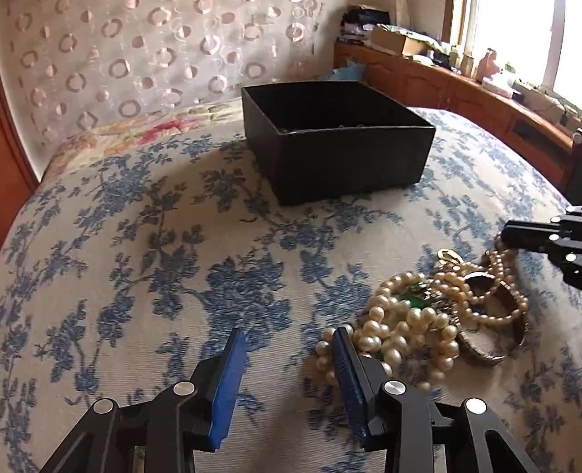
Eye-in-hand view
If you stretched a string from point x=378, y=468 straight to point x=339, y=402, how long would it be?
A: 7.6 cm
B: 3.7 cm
B
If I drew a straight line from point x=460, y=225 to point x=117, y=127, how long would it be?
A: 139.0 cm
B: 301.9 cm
A
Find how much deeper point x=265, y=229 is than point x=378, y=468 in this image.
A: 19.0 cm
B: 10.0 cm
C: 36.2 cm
B
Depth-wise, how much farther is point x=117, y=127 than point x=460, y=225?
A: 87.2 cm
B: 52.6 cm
A
